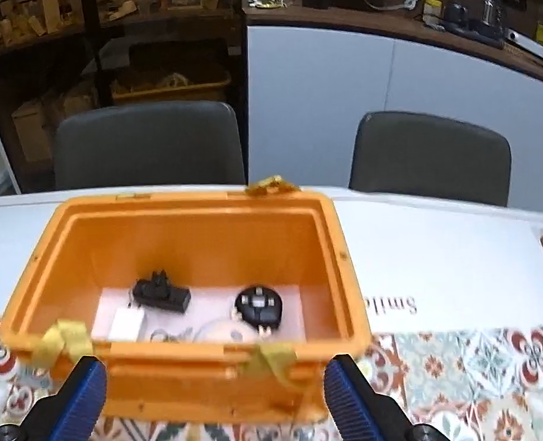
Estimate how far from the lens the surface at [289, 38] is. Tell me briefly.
843mm, roughly.
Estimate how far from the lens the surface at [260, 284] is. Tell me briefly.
444mm, roughly.
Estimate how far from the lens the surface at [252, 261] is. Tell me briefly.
418mm, roughly.
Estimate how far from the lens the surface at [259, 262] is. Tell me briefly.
420mm, roughly.
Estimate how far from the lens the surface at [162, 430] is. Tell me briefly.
308mm, roughly.
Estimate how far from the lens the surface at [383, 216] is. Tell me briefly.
601mm, roughly.
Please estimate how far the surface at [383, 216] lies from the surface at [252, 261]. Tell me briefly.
~287mm
